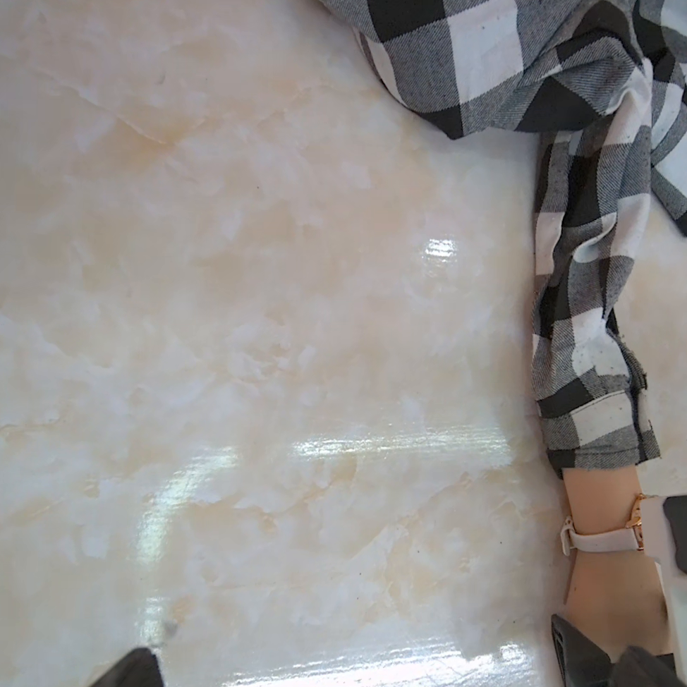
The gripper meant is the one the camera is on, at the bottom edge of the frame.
Query: in the cam frame, jaws up or down toward the plaid sleeve
Answer in a sentence.
Result: In image space, the end effector points at the plaid sleeve after moving up.
Query: Distance the end effector must still advance to draw even with the plaid sleeve? Answer in a sentence.
Result: Depth-wise, along the approach, the plaid sleeve lies in front of the fingers by 256mm.
Query: Left or right: where is the plaid sleeve relative to the jaws? Answer in a sentence.
Result: With the gripper as reference, the plaid sleeve sits to the right.
